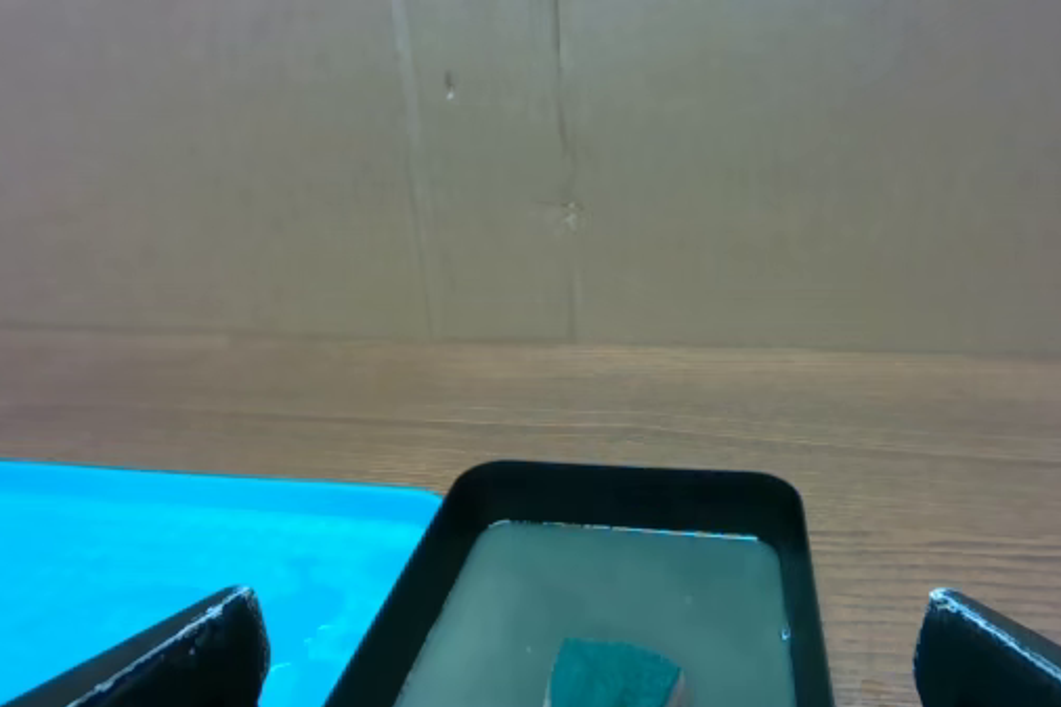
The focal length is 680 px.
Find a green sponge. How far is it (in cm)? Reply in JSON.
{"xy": [615, 705], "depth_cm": 26.1}
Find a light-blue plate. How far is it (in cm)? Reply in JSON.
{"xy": [74, 552], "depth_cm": 40.4}
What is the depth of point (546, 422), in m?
0.519
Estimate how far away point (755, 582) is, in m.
0.350
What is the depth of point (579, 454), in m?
0.476
